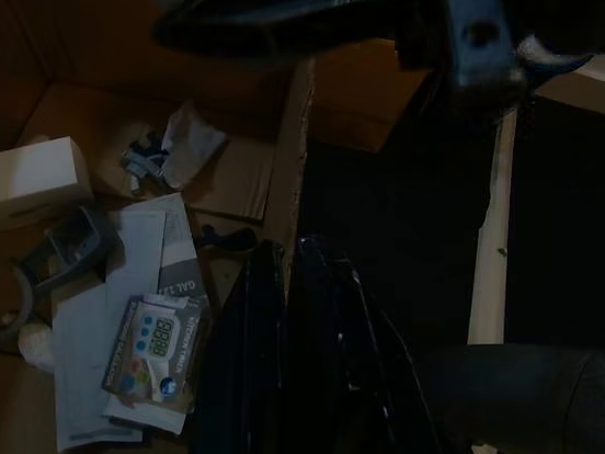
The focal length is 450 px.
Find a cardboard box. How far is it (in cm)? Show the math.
Location: (19, 186)
Opposite edges: (12, 149), (30, 223)
Size in pixels = √((30 − 12)² + (223 − 149)²) = 76 px
Actual size ≈ 5.6 cm
Distance = focal length × actual size / size in pixels = 450 × 5.6 / 76 = 33.2 cm
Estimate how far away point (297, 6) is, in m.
0.10
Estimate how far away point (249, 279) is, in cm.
8.3
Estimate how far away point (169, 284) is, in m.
0.31
